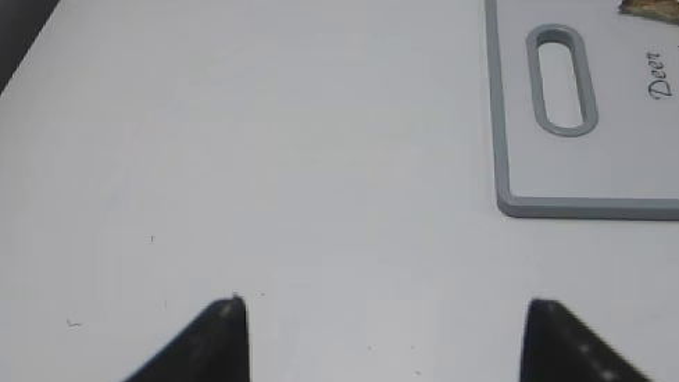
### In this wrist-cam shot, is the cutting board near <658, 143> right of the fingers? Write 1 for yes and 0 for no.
1

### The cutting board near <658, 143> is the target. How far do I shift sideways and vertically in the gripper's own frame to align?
right: 180 millimetres, down: 66 millimetres

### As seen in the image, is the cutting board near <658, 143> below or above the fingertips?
above

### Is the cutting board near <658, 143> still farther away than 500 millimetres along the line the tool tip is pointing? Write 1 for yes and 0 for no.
0

